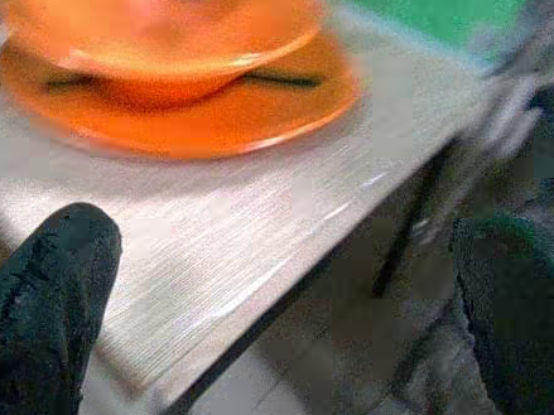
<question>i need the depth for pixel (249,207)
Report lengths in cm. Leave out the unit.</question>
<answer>26.6</answer>
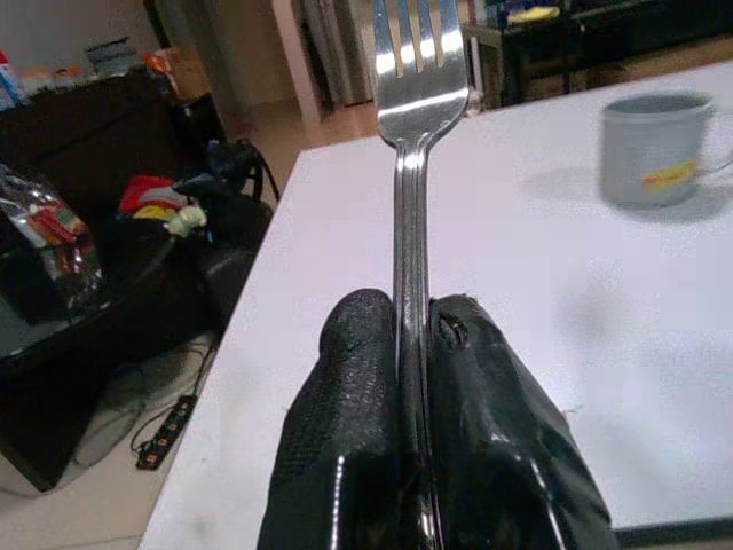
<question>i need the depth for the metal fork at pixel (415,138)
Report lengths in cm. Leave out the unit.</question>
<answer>12.3</answer>
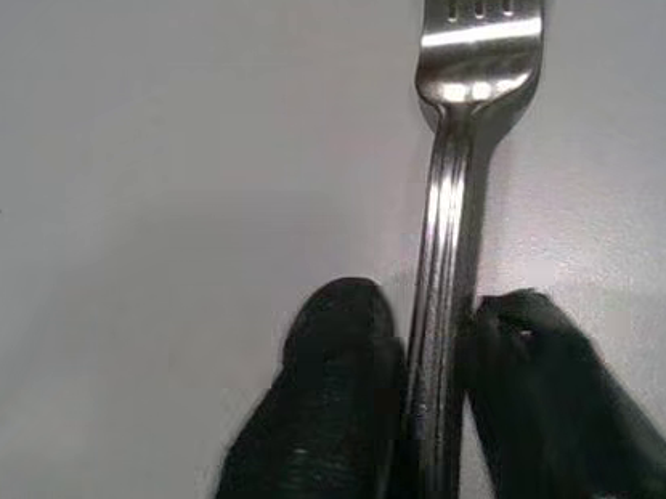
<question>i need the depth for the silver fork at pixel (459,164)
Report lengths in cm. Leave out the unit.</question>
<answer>11.3</answer>
